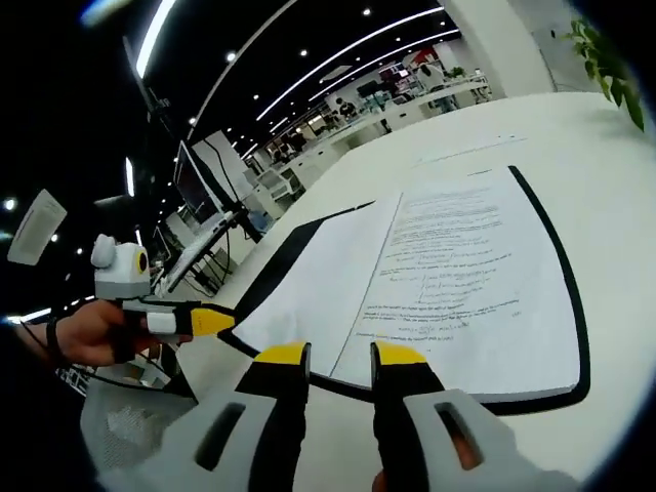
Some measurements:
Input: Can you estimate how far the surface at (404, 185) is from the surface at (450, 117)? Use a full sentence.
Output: The vector from the surface at (450, 117) to the surface at (404, 185) has a length of 0.572 meters.
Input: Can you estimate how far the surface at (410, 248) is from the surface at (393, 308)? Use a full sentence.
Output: The vector from the surface at (393, 308) to the surface at (410, 248) has a length of 0.077 meters.
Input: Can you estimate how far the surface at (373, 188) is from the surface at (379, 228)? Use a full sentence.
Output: The vector from the surface at (379, 228) to the surface at (373, 188) has a length of 0.188 meters.
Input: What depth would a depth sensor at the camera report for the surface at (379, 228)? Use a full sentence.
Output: Relative to the camera, the surface at (379, 228) sits at a depth of 0.301 meters.
